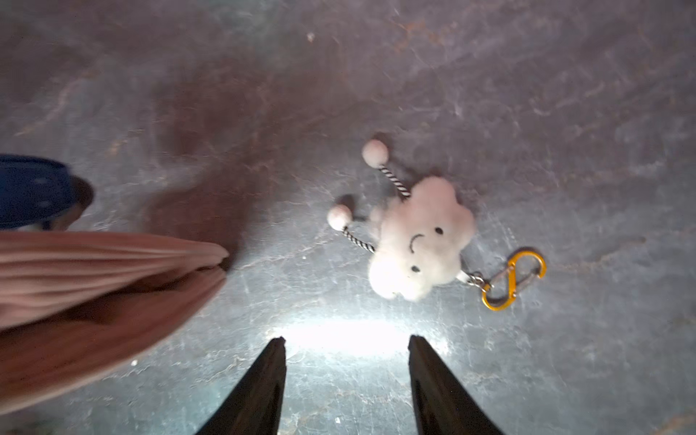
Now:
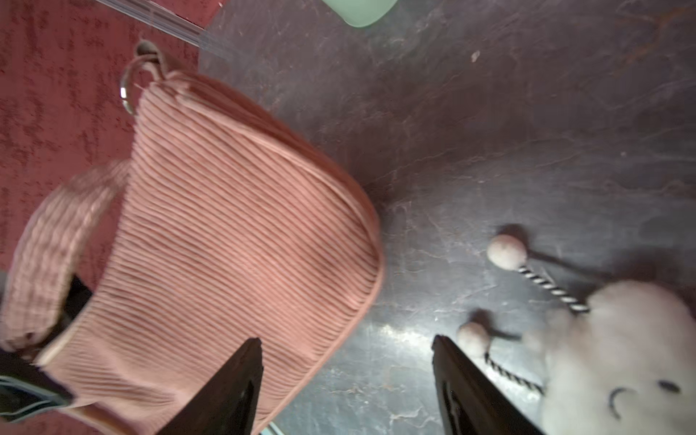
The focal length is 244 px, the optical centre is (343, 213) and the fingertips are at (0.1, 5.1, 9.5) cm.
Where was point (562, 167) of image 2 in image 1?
[372, 119]
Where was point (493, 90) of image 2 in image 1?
[325, 64]
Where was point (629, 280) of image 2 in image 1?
[433, 176]
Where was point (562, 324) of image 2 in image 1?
[395, 204]
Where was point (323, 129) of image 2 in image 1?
[171, 96]
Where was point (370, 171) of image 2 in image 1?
[230, 136]
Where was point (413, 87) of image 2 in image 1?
[263, 57]
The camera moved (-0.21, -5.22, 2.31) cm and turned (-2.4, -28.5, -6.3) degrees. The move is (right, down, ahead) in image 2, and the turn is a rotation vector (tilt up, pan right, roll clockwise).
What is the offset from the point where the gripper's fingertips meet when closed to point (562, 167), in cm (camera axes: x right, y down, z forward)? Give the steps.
Match in image 1: (372, 119)
Lens distortion: small, but non-square pixels can throw off triangulation
Depth ≈ 15.6 cm
Right of the camera ≈ 14.0 cm
Down from the camera ≈ -2.7 cm
Offset = (right, down, depth) − fingertips = (14.0, -2.7, 15.6) − (0.1, 5.1, 9.5) = (13.9, -7.8, 6.1) cm
If I closed now, would that point be between the fingertips? no
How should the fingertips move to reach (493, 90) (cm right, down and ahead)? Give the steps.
Match in image 1: (325, 64)
Lens distortion: small, but non-square pixels can throw off triangulation
Depth ≈ 18.2 cm
Right of the camera ≈ 11.2 cm
Down from the camera ≈ -8.5 cm
Offset = (right, down, depth) − fingertips = (11.2, -8.5, 18.2) − (0.1, 5.1, 9.5) = (11.1, -13.6, 8.7) cm
If I closed now, would that point be between the fingertips? no
